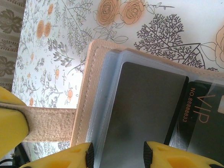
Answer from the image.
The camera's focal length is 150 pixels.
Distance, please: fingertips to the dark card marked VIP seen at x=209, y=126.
Close to 6.0 cm.
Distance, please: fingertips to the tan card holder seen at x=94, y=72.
Close to 5.0 cm.
